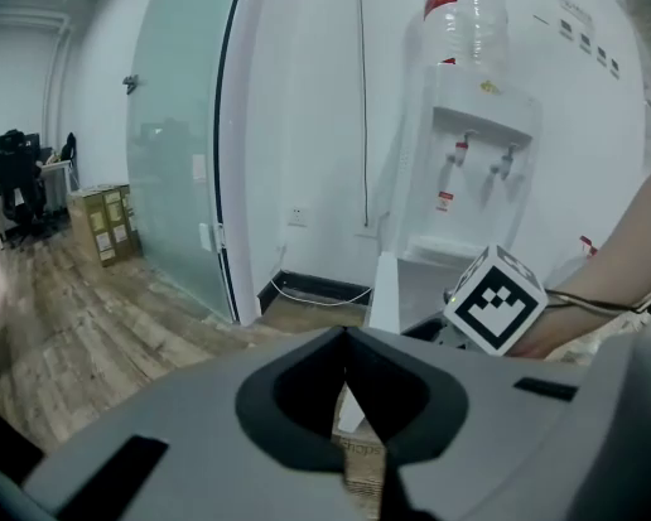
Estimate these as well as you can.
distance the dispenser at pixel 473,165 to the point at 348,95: 46.2 cm
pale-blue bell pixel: not in frame
